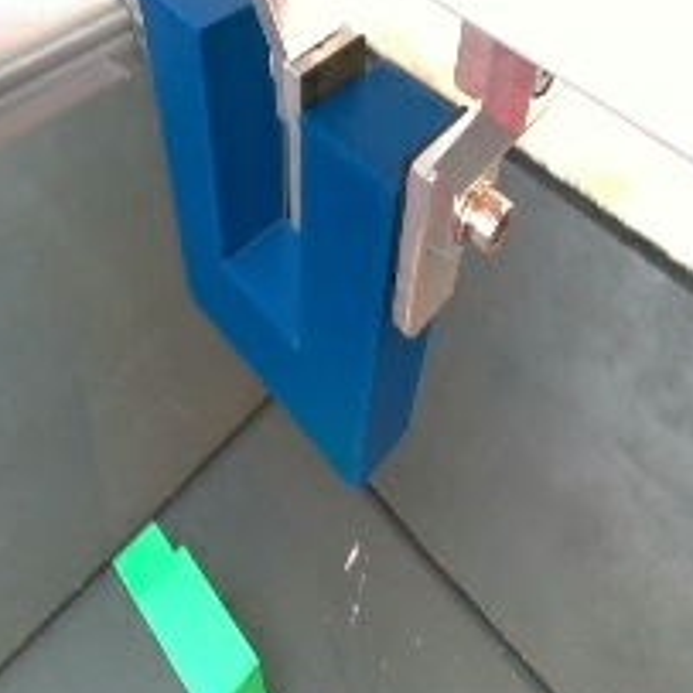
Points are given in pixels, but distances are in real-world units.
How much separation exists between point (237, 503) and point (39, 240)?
7.44 inches

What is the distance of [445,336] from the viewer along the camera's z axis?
0.38 metres

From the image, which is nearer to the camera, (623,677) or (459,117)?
(459,117)

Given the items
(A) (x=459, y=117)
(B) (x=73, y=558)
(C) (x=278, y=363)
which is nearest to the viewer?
(A) (x=459, y=117)

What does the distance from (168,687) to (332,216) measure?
0.29 metres

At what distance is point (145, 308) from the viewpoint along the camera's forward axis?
37.3cm

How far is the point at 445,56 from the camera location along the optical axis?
472 mm

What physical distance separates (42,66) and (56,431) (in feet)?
1.58

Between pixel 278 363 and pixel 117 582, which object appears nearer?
pixel 278 363

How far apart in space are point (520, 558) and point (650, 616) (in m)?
0.07

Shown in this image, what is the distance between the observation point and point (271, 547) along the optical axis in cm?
37.9

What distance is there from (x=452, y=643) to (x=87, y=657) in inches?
9.41

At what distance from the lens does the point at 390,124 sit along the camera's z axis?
13.3cm

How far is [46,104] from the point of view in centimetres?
63.7

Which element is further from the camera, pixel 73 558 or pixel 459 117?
pixel 73 558

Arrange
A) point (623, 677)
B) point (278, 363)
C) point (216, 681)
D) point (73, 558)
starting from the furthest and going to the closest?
point (73, 558) > point (623, 677) > point (216, 681) > point (278, 363)

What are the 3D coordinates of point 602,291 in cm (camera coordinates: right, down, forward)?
(15.7, -2.5, 33.1)

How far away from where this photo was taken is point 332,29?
0.14 m

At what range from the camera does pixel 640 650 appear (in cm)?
31.5

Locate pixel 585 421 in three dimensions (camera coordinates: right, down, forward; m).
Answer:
(0.148, 0.035, 0.334)

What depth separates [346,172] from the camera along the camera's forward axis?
0.425 ft

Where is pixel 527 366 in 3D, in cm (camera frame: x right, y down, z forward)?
(11.8, 1.0, 35.0)

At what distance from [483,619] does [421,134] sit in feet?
0.99
